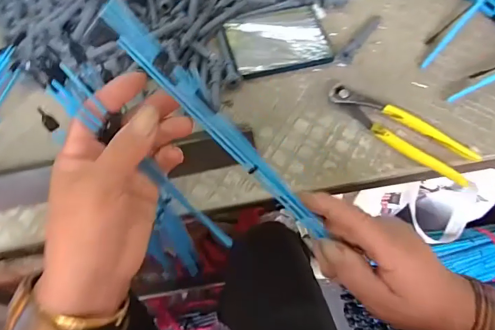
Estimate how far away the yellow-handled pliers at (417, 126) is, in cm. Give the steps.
Edge pixels: (328, 97), (469, 182)
Actual size parallel to the image plane ≈ 18.6 cm
Size in the image = √((469 - 328)² + (182 - 97)²) = 165 px
Focal length ≈ 380 px
Distance = focal length × actual size / size in the image = 380 × 18.6 / 165 = 42.8 cm
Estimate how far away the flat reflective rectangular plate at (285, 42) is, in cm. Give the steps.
Edge pixels: (229, 50), (325, 33)
Actual size parallel to the image plane ≈ 13.0 cm
Size in the image = √((325 - 229)² + (50 - 33)²) = 97 px
Distance = focal length × actual size / size in the image = 380 × 13.0 / 97 = 50.9 cm
